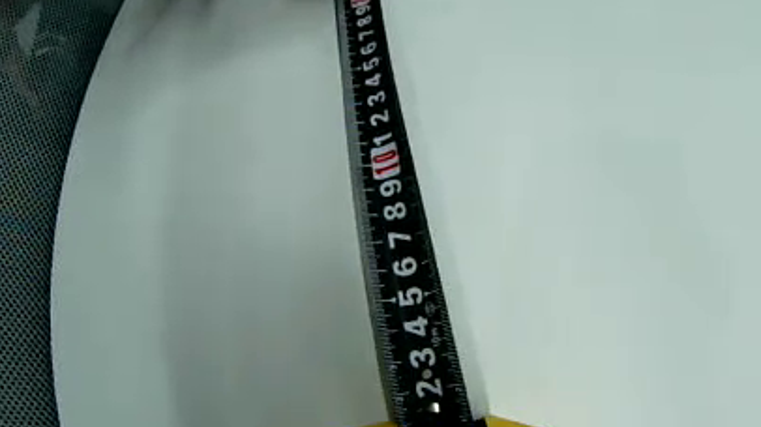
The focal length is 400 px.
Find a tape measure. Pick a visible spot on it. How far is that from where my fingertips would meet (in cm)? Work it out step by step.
Where the fingertips would meet: at (451, 405), depth ≈ 12.5 cm
Tape measure: at (409, 313), depth ≈ 11.3 cm
Forward = object depth - fingertip depth = 11.3 - 12.5 = -1.2 cm
Right of the fingertips ≈ -1.3 cm
Down from the fingertips ≈ -3.6 cm
Total distance = √(forward² + right² + down²) = √((-1.2)² + (-1.3)² + (-3.6)²) = 4.0 cm
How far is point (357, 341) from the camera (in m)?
0.130
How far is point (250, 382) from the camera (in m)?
0.125
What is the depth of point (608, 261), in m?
0.138
